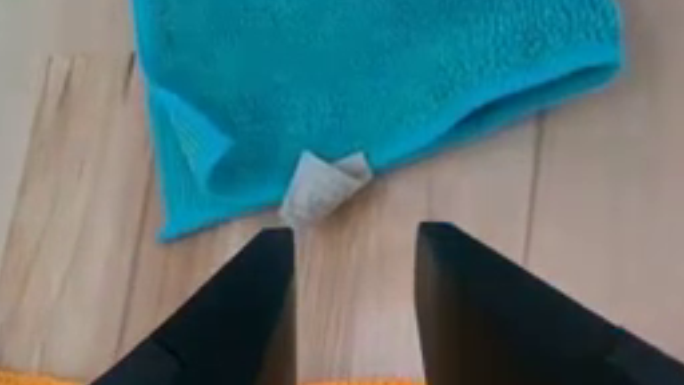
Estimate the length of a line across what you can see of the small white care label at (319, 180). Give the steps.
True span ~ 2.7 cm
Edges: (281, 213), (351, 155)
Span in the image = sqrt((351 - 281)**2 + (213 - 155)**2) = 91 px
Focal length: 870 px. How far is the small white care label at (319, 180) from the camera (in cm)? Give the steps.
Depth = focal length * true span / span in the image = 870 * 2.7 / 91 = 25.8 cm
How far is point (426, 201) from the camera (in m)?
0.248
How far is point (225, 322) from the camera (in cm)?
7.7
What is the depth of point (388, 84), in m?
0.259
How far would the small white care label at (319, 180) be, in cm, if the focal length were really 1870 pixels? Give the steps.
Depth = focal length * true span / span in the image = 1870 * 2.7 / 91 = 55.5 cm
